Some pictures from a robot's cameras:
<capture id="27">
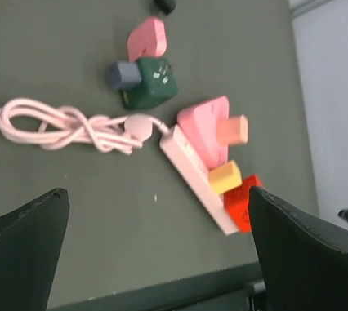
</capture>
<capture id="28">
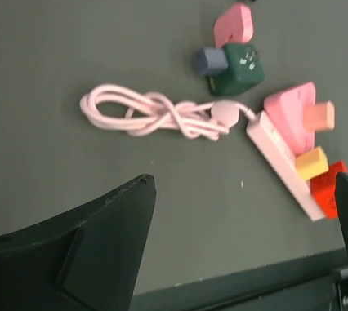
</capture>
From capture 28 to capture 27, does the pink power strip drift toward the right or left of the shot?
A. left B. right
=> A
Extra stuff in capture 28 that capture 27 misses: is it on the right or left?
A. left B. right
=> A
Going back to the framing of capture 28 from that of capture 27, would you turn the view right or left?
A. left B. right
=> A
